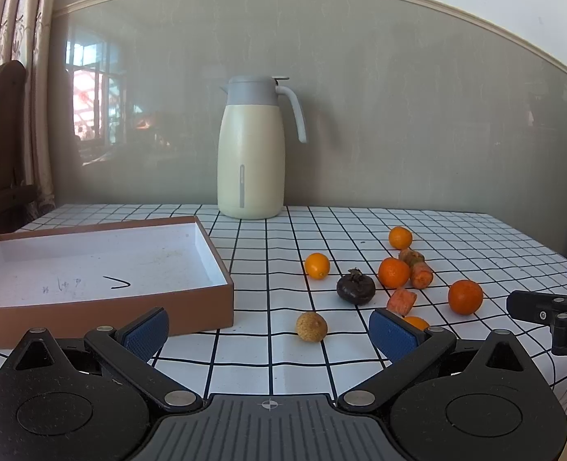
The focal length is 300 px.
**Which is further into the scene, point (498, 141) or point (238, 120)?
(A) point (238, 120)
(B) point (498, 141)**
(B)

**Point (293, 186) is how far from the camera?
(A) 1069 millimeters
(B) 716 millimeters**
(B)

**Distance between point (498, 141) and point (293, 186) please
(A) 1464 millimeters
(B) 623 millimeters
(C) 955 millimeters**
(B)

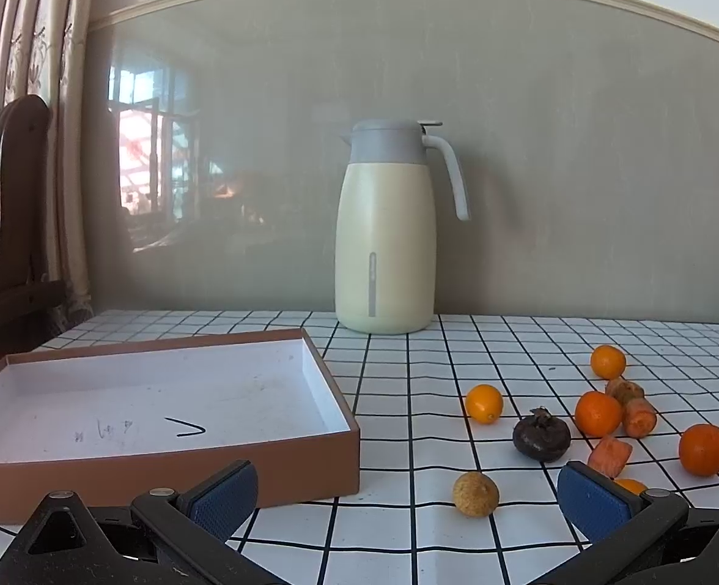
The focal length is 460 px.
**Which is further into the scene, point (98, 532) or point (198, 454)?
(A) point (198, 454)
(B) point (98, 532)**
(A)

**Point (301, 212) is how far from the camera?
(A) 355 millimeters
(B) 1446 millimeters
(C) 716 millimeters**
(C)

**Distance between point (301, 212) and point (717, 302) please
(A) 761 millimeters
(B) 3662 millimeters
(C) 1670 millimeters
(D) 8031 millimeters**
(A)

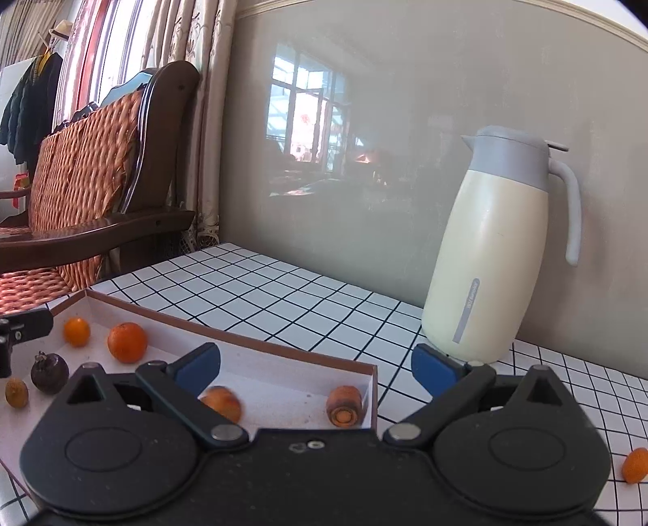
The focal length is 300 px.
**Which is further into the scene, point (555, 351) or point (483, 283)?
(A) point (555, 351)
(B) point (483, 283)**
(A)

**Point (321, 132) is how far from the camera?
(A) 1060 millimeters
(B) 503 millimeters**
(B)

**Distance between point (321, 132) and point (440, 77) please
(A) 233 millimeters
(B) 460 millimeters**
(A)

